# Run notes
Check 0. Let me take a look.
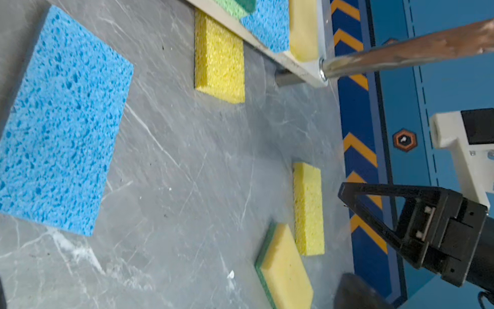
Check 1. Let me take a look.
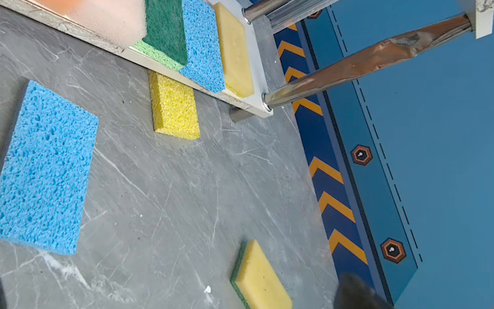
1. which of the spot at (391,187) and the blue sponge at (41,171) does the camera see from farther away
The spot at (391,187).
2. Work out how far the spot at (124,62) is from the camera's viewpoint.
Approximately 0.384 meters.
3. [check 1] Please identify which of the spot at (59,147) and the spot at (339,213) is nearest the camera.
The spot at (59,147).
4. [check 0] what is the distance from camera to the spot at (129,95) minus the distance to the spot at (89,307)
Approximately 0.034 meters.
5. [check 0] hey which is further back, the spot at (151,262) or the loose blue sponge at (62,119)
The spot at (151,262).
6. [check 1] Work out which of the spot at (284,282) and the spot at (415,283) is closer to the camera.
The spot at (284,282).
